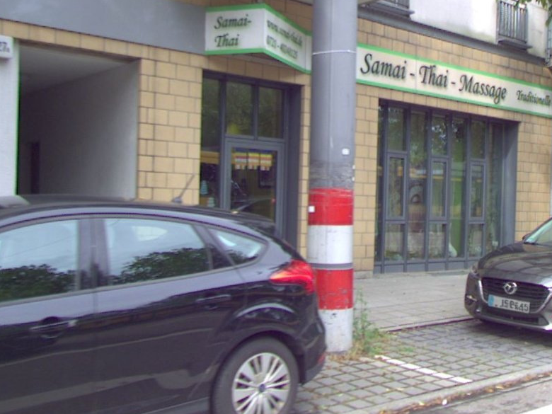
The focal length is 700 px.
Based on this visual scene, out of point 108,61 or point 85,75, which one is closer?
point 108,61

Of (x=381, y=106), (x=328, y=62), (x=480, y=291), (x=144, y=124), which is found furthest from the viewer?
(x=381, y=106)

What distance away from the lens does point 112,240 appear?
13.1 ft

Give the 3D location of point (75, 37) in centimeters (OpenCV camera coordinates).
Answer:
(-239, -196, 864)

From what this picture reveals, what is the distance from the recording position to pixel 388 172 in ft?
41.2

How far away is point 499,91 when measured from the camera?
13.7 meters

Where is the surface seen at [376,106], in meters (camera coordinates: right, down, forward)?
(1.89, -1.81, 13.07)

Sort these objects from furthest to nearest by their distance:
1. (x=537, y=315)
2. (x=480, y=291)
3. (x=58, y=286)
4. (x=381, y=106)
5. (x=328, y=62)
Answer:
(x=381, y=106) → (x=328, y=62) → (x=480, y=291) → (x=537, y=315) → (x=58, y=286)

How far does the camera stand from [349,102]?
1132 centimetres

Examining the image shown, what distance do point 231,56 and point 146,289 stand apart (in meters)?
6.39

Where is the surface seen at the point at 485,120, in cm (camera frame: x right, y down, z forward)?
(432, -171, 1419)

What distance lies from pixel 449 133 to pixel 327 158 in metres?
3.58

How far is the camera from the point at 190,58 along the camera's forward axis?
9.60 metres

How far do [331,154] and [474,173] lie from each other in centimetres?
509

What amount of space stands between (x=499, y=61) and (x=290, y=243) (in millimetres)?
10264

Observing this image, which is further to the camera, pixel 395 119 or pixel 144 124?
pixel 395 119

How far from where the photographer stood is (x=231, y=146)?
10445mm

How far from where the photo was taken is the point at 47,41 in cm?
850

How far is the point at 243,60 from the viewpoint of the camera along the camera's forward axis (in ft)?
33.0

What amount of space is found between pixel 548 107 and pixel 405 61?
4517mm

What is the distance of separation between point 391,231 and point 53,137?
617 cm

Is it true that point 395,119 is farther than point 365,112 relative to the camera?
Yes

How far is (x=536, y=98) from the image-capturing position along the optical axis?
47.3ft
